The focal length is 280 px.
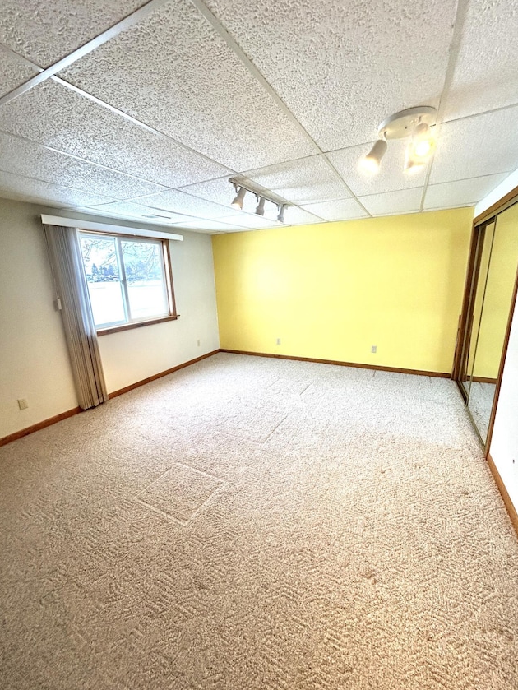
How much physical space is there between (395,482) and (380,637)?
1012 millimetres

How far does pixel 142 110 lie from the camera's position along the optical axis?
1199mm

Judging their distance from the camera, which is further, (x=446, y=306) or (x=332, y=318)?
(x=332, y=318)

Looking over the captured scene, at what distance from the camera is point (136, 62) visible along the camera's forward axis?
3.05 feet

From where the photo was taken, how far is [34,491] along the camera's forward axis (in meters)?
2.09

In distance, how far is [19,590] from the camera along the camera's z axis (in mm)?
1421

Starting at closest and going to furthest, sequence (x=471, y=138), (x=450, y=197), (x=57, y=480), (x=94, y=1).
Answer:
(x=94, y=1) < (x=471, y=138) < (x=57, y=480) < (x=450, y=197)

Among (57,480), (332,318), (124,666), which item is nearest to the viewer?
(124,666)

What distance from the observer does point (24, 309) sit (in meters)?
2.77

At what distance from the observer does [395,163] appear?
5.95 ft

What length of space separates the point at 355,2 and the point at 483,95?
2.60ft

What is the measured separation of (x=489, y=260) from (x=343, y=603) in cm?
326

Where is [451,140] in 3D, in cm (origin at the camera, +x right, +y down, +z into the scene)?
(106, -112, 152)

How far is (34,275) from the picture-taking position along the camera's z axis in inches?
111

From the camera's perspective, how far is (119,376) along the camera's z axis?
12.3 ft

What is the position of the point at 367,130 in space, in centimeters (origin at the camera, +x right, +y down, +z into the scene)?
(55, -109, 140)

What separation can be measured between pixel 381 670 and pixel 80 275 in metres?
3.78

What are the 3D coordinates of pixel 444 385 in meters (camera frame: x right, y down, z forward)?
(2.40, 0.52, 3.61)

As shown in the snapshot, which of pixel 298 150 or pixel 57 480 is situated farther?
pixel 57 480

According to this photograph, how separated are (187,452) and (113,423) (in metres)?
1.08

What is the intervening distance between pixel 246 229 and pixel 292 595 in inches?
178

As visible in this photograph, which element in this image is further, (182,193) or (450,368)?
(450,368)

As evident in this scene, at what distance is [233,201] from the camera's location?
211cm
